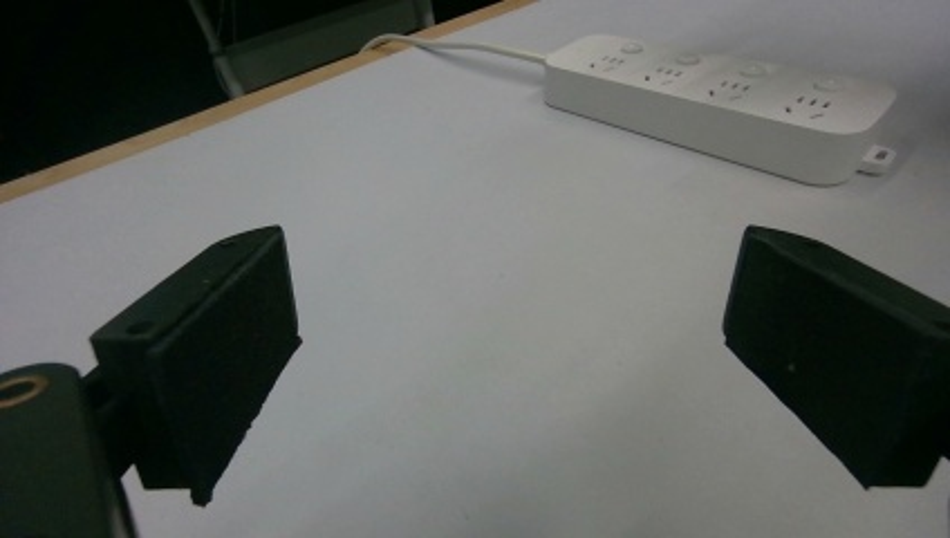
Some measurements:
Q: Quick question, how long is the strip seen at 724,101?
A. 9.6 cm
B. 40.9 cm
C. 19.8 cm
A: C.
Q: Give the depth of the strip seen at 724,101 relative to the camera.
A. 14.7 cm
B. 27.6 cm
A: B.
